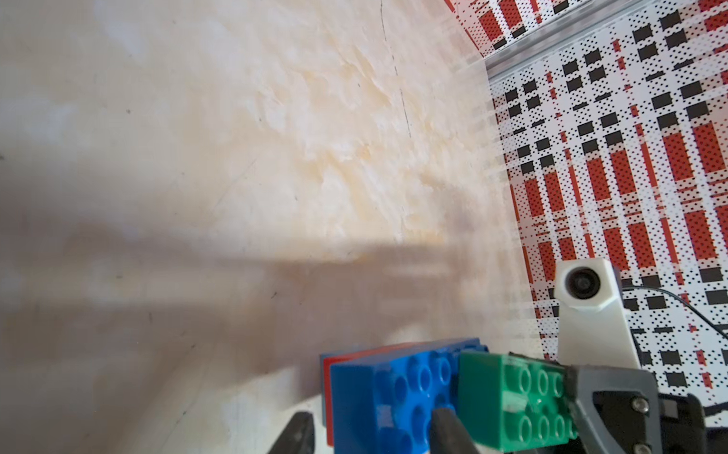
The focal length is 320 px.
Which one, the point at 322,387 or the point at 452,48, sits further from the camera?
the point at 452,48

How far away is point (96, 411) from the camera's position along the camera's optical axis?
9.0 centimetres

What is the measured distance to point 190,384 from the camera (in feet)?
0.359

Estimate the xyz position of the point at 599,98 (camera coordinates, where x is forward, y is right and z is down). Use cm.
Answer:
(54.7, 40.2, -20.4)

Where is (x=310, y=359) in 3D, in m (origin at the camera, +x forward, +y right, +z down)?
(0.150, -0.025, 0.059)

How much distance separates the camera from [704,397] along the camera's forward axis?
44.4cm

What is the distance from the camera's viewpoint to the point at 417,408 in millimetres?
108

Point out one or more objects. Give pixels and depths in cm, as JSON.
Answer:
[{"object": "blue brick", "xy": [407, 382], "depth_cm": 10.6}]

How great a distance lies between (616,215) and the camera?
522mm

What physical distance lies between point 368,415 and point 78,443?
0.080 m

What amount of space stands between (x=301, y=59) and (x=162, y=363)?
0.542ft

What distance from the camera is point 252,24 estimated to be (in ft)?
0.559

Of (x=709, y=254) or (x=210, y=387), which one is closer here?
(x=210, y=387)

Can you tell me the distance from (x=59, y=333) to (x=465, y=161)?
0.385 metres

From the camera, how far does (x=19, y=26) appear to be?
0.098 metres

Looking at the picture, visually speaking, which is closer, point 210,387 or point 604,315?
point 210,387

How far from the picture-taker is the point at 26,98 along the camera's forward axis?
0.095 meters

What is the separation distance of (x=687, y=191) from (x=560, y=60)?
0.289m
